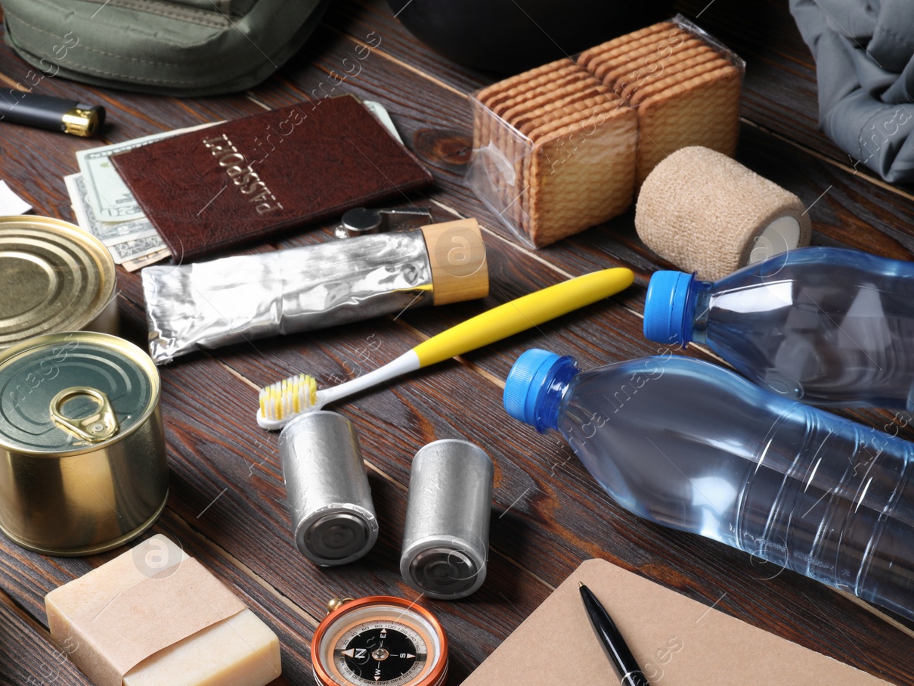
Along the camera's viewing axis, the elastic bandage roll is 74.6cm out.
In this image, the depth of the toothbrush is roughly 74.8cm.
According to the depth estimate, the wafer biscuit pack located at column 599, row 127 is 76.8cm from the camera.
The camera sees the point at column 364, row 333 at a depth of 77.5cm.
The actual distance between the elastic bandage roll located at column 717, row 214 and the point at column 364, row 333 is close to 16.0cm.
